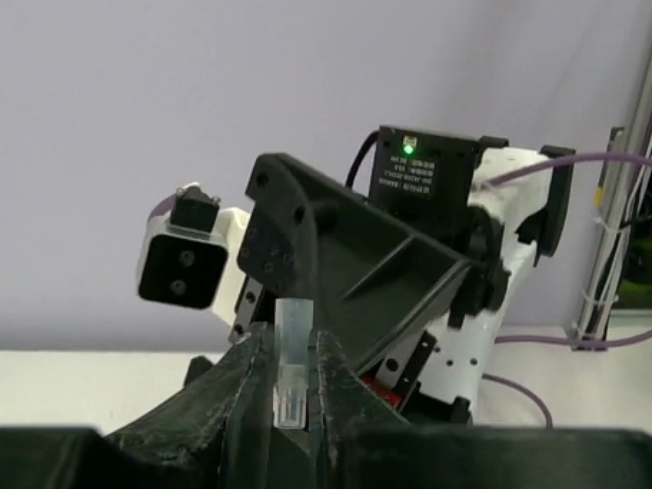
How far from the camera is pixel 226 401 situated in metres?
0.092

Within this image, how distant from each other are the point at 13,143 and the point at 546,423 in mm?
743

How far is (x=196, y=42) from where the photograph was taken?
639mm

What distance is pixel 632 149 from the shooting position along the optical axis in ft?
2.154

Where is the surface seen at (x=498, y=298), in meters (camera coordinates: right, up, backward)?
(0.116, -0.036, -0.379)

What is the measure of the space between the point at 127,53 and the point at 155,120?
3.16 inches

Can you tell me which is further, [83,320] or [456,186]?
[83,320]

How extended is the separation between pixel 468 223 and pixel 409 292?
140 millimetres

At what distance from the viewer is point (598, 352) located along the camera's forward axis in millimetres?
771

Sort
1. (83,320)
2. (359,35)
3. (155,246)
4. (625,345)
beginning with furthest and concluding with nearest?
(83,320), (625,345), (359,35), (155,246)

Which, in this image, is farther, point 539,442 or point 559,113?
point 559,113

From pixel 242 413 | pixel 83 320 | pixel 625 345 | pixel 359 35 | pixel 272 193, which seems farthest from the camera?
pixel 83 320

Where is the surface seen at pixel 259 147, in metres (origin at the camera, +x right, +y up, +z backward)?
(-0.082, 0.118, -0.697)

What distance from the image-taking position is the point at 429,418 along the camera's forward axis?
0.492m

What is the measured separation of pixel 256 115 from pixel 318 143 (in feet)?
0.265

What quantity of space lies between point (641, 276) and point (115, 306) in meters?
2.193

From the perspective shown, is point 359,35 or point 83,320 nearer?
point 359,35

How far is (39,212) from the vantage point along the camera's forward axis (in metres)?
0.752

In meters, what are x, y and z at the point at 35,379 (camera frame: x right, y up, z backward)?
(-0.409, -0.189, -0.765)

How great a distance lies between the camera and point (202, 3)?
0.619m

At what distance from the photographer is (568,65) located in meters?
0.636

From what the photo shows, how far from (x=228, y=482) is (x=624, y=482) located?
60mm

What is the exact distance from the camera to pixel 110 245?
77.4 cm
